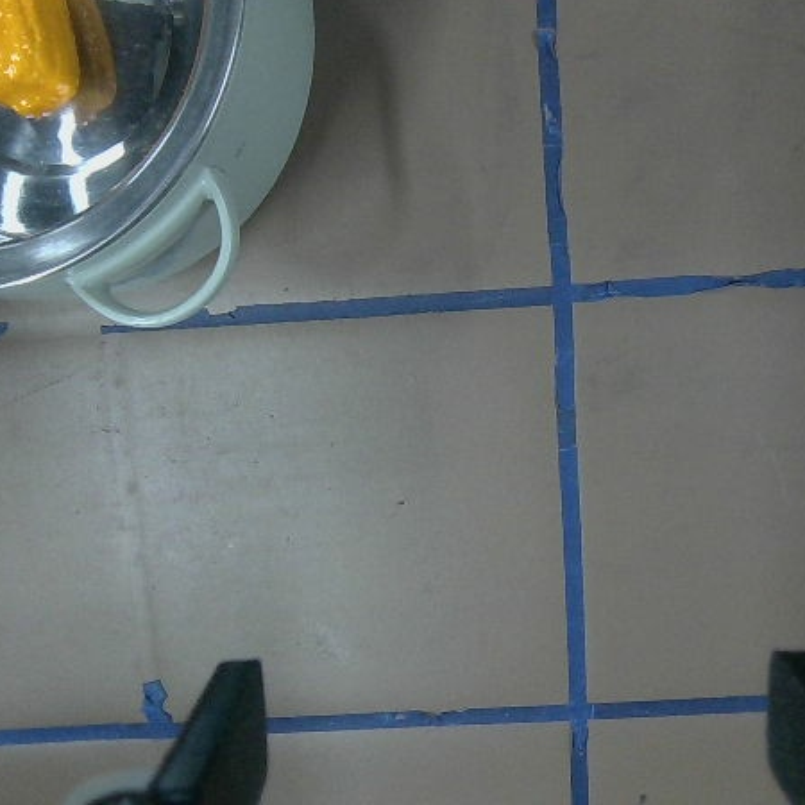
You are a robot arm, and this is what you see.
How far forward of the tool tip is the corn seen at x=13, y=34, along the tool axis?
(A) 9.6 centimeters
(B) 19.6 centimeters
B
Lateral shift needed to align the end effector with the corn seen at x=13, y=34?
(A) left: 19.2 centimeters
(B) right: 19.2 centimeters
A
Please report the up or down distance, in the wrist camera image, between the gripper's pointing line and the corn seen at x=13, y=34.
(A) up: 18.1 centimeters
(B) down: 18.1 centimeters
A
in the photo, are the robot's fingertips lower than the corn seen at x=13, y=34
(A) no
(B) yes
B
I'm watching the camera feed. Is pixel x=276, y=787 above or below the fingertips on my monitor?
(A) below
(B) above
A
